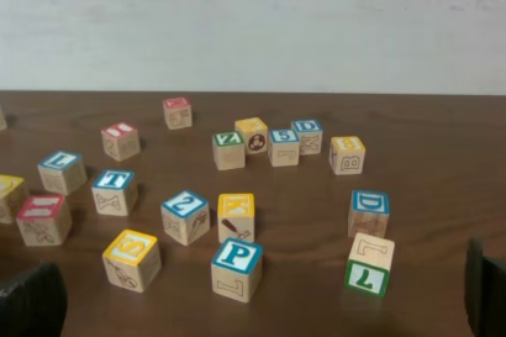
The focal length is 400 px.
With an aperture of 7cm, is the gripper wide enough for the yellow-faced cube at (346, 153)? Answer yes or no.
yes
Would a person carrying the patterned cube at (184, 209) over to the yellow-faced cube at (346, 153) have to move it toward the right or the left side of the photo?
right
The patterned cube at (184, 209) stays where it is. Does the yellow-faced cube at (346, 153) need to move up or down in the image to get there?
down
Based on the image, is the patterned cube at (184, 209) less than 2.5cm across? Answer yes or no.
no
